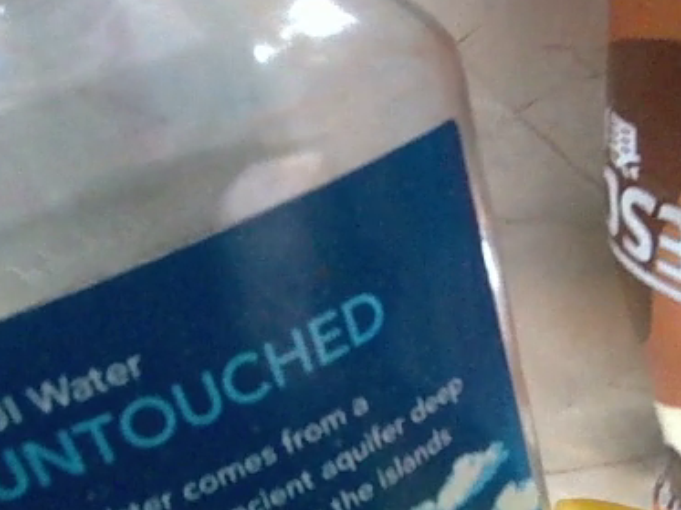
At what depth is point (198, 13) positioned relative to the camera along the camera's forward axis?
0.085m

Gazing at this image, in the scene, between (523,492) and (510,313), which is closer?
(523,492)

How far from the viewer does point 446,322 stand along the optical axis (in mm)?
55

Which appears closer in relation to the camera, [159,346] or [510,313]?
[159,346]

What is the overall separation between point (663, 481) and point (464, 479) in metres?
0.083

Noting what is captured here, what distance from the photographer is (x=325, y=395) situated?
0.050 m

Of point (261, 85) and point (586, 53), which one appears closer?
point (261, 85)

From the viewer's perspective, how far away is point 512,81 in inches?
4.15

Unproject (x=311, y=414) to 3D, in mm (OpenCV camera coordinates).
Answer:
(-2, 11, 50)

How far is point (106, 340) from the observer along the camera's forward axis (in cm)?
4.4

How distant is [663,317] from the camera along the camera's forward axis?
0.094 metres

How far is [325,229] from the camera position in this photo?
0.158ft

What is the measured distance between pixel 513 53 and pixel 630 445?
7.7 cm

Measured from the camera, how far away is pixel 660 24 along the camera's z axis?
0.078 m

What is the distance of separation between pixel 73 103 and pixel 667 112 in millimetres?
66

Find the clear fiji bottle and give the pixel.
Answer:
[145, 280]

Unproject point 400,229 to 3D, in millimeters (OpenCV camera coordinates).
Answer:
(4, -2, 51)
